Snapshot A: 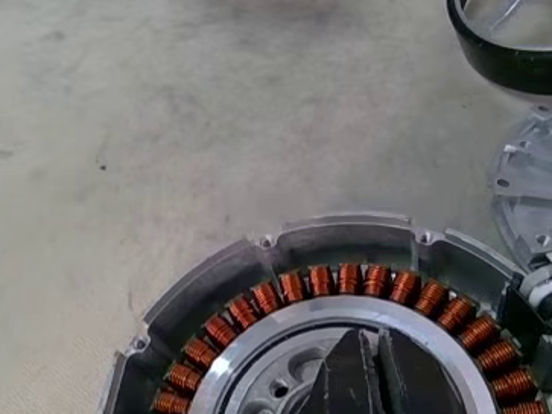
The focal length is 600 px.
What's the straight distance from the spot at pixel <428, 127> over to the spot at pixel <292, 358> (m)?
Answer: It comes to 0.097 m.
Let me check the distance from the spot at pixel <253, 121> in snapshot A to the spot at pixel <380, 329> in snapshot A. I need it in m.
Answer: roughly 0.113 m
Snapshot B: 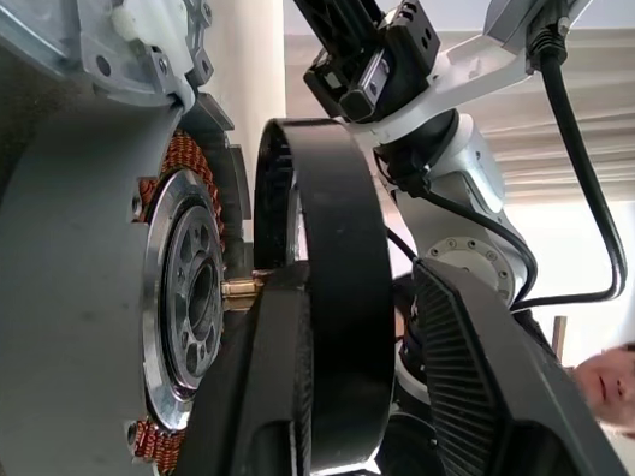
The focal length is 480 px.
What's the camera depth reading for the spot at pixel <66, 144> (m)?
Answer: 0.096 m from the camera.
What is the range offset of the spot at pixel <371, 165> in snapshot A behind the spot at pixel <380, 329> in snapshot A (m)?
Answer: Approximately 0.079 m.
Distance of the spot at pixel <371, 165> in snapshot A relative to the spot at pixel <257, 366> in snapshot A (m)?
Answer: Approximately 0.085 m.
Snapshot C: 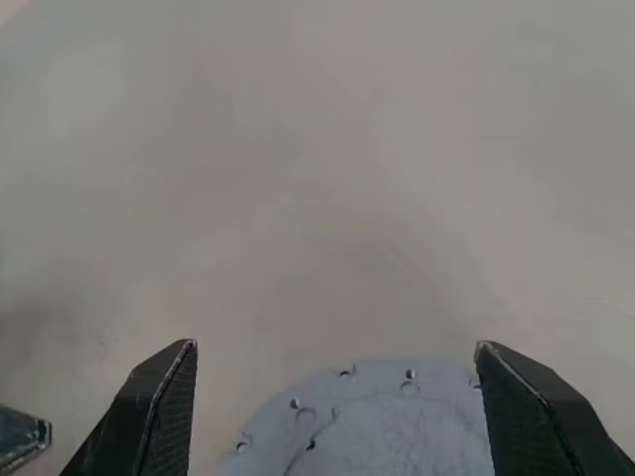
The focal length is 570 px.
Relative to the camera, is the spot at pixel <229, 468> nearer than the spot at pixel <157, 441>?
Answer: nope
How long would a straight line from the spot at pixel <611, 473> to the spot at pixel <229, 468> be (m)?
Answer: I'd say 0.082 m.
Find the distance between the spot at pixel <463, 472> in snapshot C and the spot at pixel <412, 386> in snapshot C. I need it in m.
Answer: Around 0.023 m.
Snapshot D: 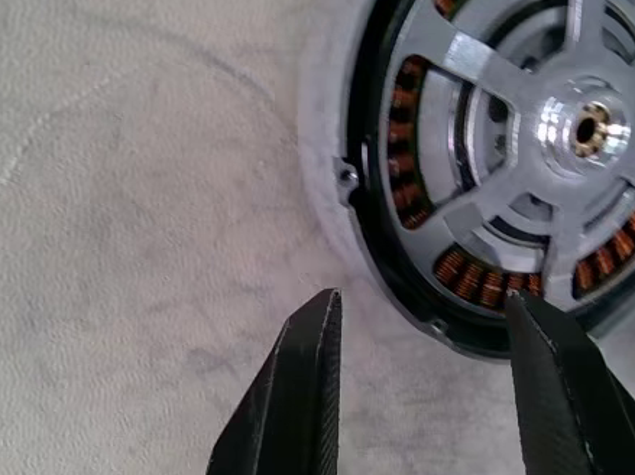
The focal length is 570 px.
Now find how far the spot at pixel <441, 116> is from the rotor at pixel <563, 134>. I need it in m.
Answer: Best guess: 0.028 m.
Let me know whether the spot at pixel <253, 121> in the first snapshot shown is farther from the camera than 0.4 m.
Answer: nope
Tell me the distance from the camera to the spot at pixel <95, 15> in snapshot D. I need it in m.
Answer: Approximately 0.115 m.
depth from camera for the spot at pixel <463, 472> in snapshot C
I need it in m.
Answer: Around 0.118 m.
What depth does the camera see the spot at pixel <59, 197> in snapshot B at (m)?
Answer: 0.089 m.
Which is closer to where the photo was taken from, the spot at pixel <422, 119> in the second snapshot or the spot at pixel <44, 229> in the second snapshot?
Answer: Going with the spot at pixel <44, 229> in the second snapshot.
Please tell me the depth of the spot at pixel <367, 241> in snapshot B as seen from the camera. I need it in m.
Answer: Looks like 0.090 m.
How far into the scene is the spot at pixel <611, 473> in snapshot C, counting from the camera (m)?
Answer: It's 0.069 m away.
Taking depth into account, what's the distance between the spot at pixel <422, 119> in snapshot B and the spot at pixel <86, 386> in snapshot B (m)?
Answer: About 0.185 m, straight-line.
